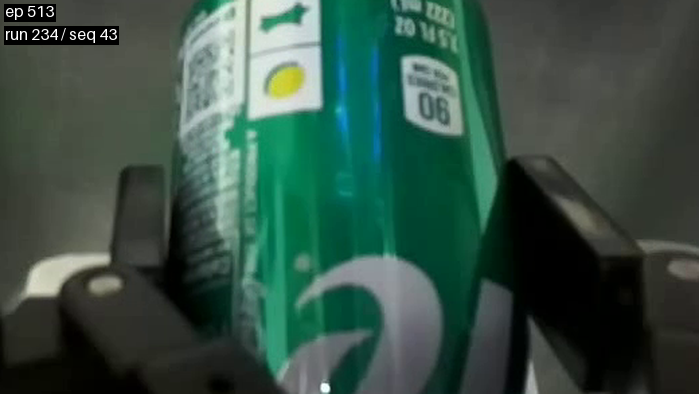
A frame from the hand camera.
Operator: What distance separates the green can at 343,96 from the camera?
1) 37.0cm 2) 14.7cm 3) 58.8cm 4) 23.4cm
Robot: 2)
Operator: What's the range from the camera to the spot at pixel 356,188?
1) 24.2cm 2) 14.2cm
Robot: 2)
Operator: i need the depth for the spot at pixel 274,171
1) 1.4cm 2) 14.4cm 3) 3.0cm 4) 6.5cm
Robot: 2)
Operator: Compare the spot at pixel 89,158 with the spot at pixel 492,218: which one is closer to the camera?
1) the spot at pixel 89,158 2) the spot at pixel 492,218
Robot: 2)
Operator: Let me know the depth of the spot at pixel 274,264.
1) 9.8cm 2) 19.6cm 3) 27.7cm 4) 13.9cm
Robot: 4)
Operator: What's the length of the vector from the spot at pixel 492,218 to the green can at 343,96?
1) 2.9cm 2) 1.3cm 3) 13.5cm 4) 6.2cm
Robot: 1)
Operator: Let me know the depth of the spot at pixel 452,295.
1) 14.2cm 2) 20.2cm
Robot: 1)
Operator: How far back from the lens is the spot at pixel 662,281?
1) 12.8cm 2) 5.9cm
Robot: 1)
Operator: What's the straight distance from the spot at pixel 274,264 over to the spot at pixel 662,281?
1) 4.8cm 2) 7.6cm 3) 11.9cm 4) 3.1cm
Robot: 1)
